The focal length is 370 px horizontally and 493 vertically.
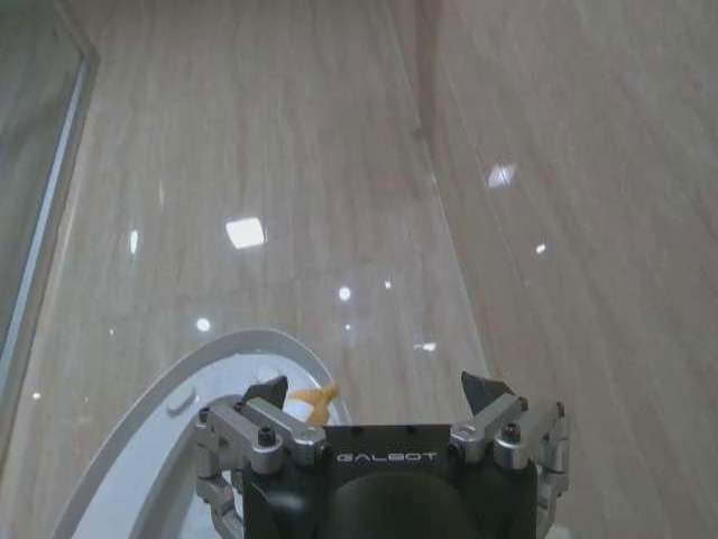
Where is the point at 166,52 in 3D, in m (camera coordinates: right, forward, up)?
(-0.686, 1.272, 0.591)

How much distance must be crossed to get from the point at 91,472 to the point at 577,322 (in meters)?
0.649

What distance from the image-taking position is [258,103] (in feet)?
3.773

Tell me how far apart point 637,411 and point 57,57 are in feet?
5.471

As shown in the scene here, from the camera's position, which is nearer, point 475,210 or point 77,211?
point 475,210

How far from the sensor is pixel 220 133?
43.71 inches

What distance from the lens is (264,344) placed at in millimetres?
595

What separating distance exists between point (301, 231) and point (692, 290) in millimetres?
800

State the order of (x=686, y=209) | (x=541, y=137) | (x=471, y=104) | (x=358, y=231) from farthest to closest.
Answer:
(x=358, y=231) > (x=471, y=104) > (x=541, y=137) > (x=686, y=209)

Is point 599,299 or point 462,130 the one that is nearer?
point 599,299

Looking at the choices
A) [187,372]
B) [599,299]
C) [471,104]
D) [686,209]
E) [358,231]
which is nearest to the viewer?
[686,209]

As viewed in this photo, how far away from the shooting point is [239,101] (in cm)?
115.9

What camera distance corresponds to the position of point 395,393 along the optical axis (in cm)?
75.9

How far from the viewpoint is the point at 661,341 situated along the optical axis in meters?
0.340

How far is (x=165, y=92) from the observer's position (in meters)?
1.190

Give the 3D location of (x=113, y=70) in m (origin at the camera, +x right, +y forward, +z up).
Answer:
(-0.859, 1.252, 0.536)

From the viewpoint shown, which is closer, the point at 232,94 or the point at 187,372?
the point at 187,372

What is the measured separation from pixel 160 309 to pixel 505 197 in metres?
0.814

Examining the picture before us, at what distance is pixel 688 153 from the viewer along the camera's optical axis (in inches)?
11.40

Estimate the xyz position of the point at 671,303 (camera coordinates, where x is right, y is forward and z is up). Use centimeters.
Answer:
(28.2, 32.4, -1.9)

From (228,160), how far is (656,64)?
1.008 meters

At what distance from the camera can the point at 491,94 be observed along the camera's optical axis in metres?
0.609

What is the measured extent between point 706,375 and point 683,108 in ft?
0.549
